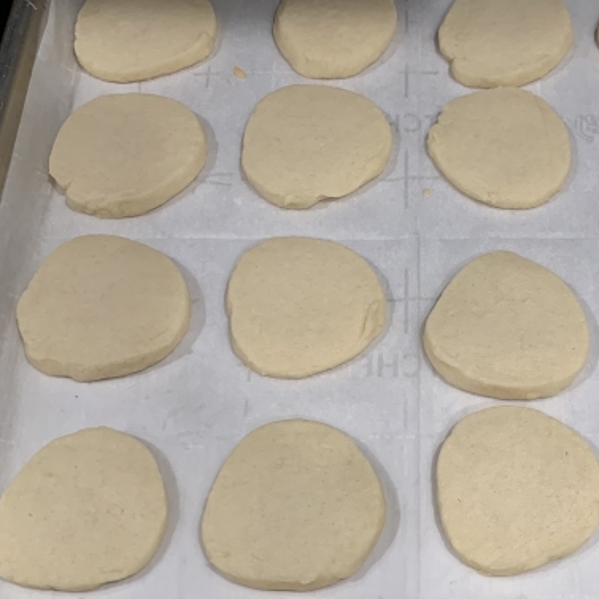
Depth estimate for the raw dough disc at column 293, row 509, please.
Approximately 16.4 in
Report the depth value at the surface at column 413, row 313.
Approximately 17.8 in
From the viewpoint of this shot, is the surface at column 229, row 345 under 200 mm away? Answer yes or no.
No
